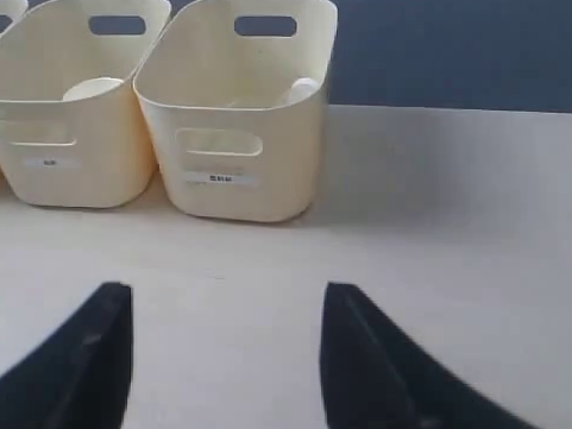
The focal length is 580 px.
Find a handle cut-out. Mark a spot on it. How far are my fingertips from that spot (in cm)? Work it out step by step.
Where the fingertips would meet: pixel (230, 322), depth ≈ 12.0 cm
Handle cut-out: pixel (106, 25), depth ≈ 76.3 cm
Forward = object depth - fingertip depth = 76.3 - 12.0 = 64.3 cm
Right of the fingertips ≈ -16.3 cm
Down from the fingertips ≈ -21.6 cm
Distance = √(forward² + right² + down²) = √(64.3² + (-16.3)² + (-21.6)²) = 69.8 cm
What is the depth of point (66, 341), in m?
0.090
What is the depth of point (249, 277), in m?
0.525
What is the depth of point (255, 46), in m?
0.711
